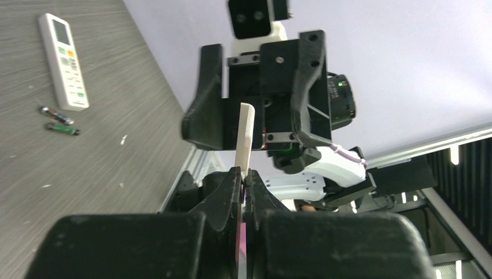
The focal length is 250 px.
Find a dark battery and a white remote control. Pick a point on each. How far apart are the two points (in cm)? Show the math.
Dark battery: pixel (48, 111), depth ≈ 34.5 cm
White remote control: pixel (53, 26), depth ≈ 37.9 cm
Difference in the image plane ≈ 13.6 cm
Depth difference = 37.9 - 34.5 = 3.4 cm
Total distance = √(difference in the image plane² + depth difference²) = √(13.6² + 3.4²) = 14.0 cm
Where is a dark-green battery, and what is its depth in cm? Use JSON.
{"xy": [55, 127], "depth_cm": 34.8}
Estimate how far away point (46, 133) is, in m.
0.34
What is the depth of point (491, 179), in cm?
300.4
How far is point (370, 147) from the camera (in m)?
0.80
